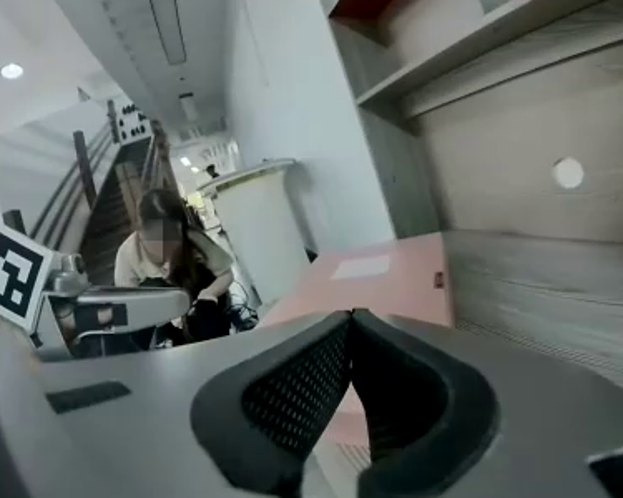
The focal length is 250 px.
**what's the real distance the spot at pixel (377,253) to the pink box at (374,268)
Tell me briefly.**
56 mm or so.

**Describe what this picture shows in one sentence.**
A wide-angle view past a dark gripper shows a pink, box-like object by wooden shelving, with a long-haired person low down on the left and a staircase behind them.

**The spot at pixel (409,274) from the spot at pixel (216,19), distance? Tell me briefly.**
Looks like 3100 mm.

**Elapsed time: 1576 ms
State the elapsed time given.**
1576 ms

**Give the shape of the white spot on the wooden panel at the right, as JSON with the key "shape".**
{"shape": "round"}

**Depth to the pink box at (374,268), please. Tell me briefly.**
It's about 375 mm away.

